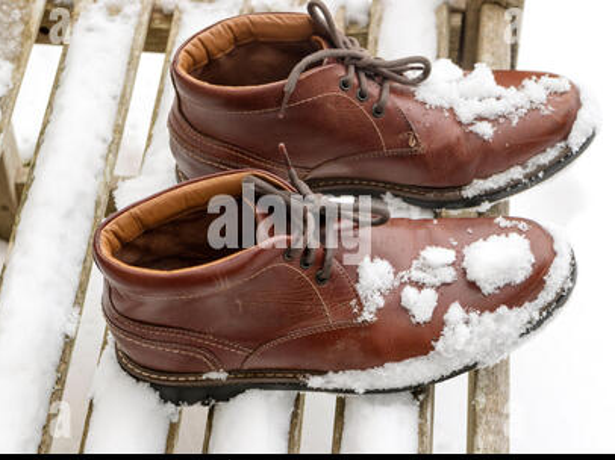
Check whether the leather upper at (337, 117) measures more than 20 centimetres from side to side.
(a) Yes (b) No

b

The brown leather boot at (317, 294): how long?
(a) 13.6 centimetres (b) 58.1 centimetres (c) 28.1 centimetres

c

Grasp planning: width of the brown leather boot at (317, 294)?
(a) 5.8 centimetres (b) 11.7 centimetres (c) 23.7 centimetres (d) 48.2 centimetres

b

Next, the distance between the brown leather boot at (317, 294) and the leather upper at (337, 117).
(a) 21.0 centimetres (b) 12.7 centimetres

b

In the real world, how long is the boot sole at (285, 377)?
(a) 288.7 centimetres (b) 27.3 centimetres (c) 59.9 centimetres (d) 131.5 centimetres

b

